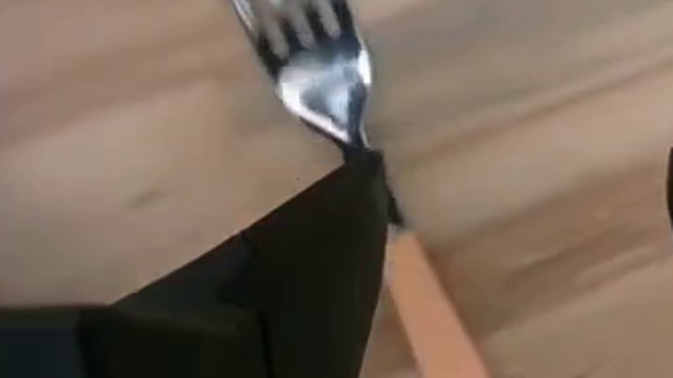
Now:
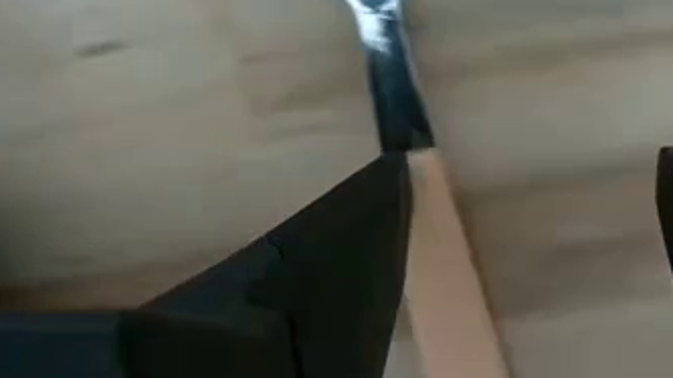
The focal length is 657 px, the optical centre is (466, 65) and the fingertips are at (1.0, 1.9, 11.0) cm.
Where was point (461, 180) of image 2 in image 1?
[430, 239]
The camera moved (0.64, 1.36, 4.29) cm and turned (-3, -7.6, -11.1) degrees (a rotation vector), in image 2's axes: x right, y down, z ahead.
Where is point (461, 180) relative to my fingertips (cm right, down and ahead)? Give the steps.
In image 1: (430, 239)
Lens distortion: small
With the camera's turn undone = (430, 239) rotated by (3, 7.6, 11.1) degrees = (488, 201)
Parallax in x = 488 - 461 = 27 px
Pixels from centre = 488 - 466 = 22 px
Depth = (focal length * move right - pixels from centre * move ahead) / parallax = (657 * 0.64 - 22 * 4.29) / 27 = (420.48 - 94.38) / 27 = 326.1 / 27 = 12.1 cm
Right of the camera = (x - centre x) * depth / focal length = (461 - 466) * 12.1 / 657 = -0.1 cm
Down from the camera = (y - centre y) * depth / focal length = (180 - 65) * 12.1 / 657 = 2.1 cm
From the fingertips = (right, down, depth) - fingertips = (-0.1, 2.1, 12.1) - (1.0, 1.9, 11.0) = (-1.1, 0.2, 1.1) cm
Between the fingers? maybe
